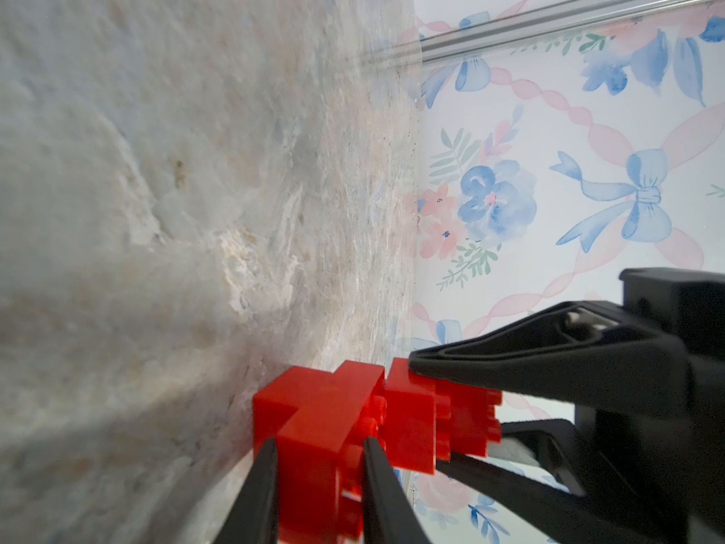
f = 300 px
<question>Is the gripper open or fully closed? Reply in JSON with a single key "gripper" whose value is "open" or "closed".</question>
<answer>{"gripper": "open"}</answer>
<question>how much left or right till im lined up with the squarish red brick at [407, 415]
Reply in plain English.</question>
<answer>Should be 33 millimeters to the right.</answer>
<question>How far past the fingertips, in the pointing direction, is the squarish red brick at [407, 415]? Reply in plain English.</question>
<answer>Close to 19 millimeters.</answer>
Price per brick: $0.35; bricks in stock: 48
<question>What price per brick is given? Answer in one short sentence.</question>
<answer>The price given is $0.35 per brick.</answer>
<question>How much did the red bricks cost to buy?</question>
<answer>Can't tell from the photo.</answer>
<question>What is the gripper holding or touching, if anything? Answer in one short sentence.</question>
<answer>The black fingers are around some red toy bricks with studs.</answer>
